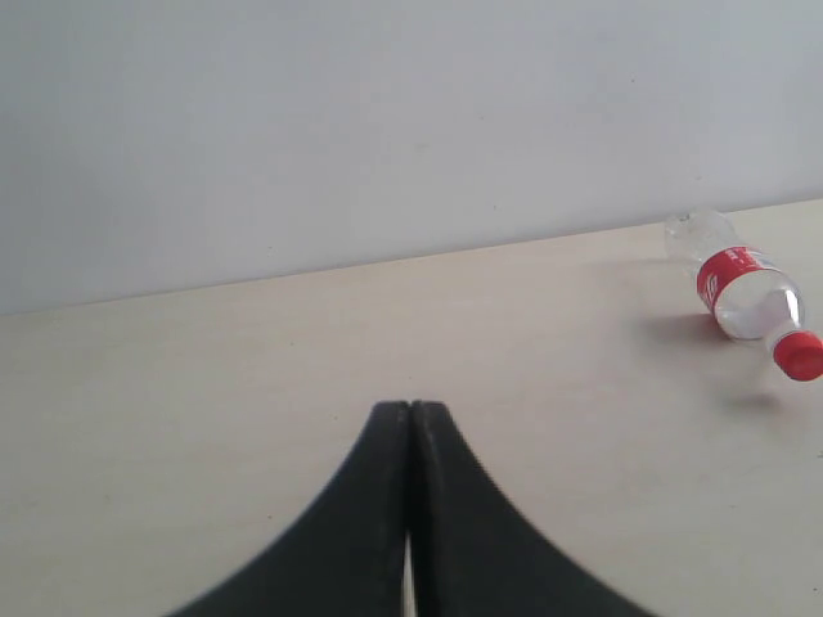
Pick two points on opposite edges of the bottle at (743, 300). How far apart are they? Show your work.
Real span ≈ 6.0 cm
Endpoints: (718, 327), (774, 267)
Span in pixels = √((774 − 718)² + (327 − 267)²) = 82 px
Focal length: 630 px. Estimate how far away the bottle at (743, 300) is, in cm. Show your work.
Distance = focal length × real span ÷ span in pixels = 630 × 6.0 ÷ 82 = 46.1 cm
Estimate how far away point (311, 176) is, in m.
0.657
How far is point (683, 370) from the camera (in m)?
0.481
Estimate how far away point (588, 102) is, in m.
0.668
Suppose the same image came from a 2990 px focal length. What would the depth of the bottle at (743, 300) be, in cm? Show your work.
Distance = focal length × real span ÷ span in pixels = 2990 × 6.0 ÷ 82 = 218.8 cm
